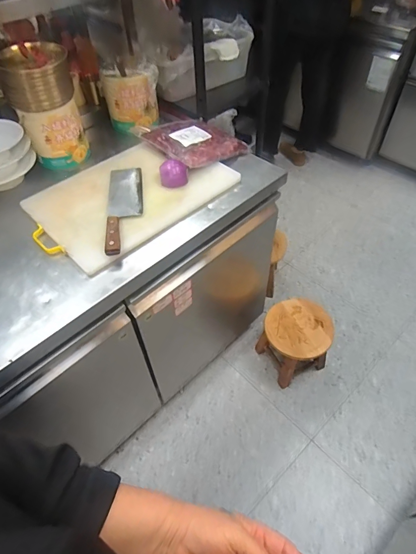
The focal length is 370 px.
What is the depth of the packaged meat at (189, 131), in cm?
105.0
